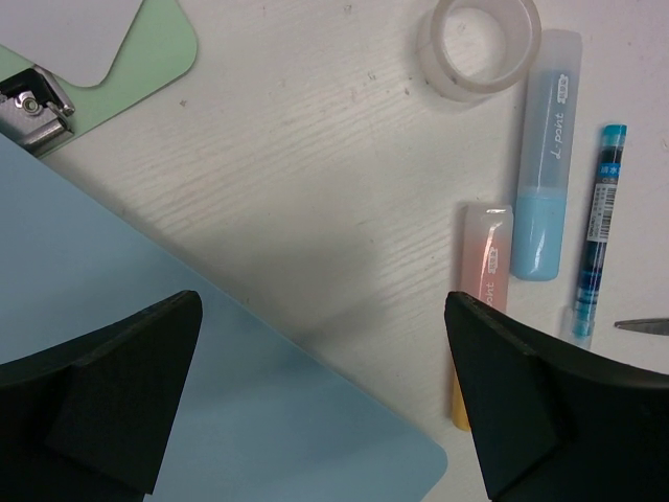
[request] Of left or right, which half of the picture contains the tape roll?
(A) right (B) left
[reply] A
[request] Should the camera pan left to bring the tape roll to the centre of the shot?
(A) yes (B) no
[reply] B
